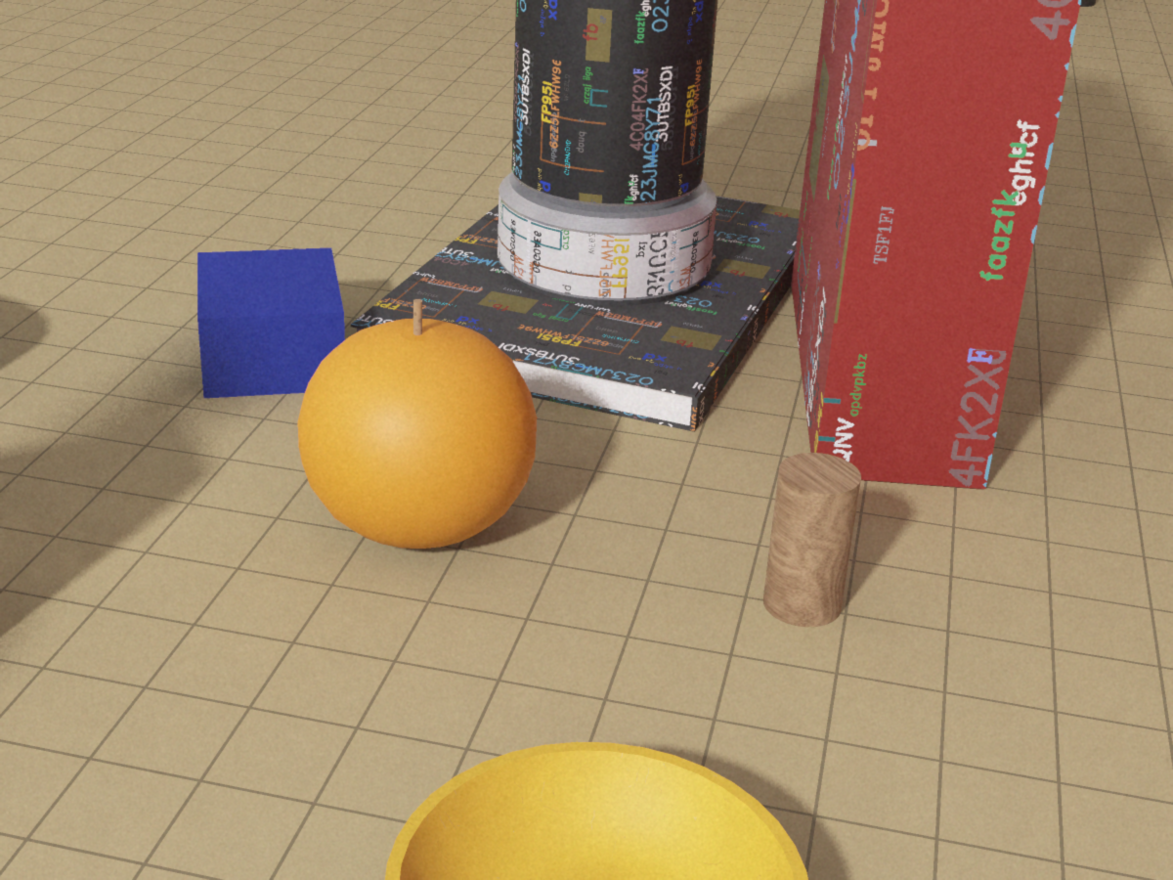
Seen from the camera, the can at (605, 247) lies at a depth of 23.0 inches.
The cylinder at (810, 539) lies at roughly 17.0 inches from the camera.
From the block at (266, 320) to the cylinder at (810, 539) it is 8.4 inches.
The distance from the camera to point (647, 548) is 18.9 inches.
In the comparison between point (877, 345) and point (585, 872), the closer to the camera is point (585, 872).
Relative to the camera, the block at (266, 320) sits at a depth of 21.3 inches.
Looking through the camera, point (294, 462) is about 20.2 inches away.
